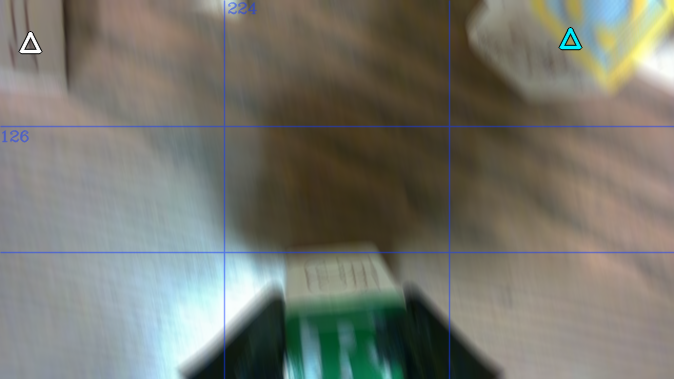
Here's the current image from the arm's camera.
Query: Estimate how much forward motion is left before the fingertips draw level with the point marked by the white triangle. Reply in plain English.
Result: Roughly 1.6 cm ahead of the tips.
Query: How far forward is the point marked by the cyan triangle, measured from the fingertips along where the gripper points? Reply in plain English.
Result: 1.1 cm ahead.
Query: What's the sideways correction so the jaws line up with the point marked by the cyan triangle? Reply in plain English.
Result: For the point marked by the cyan triangle: 5.2 cm to the right.
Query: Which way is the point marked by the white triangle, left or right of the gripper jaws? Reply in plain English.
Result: Left, I think.
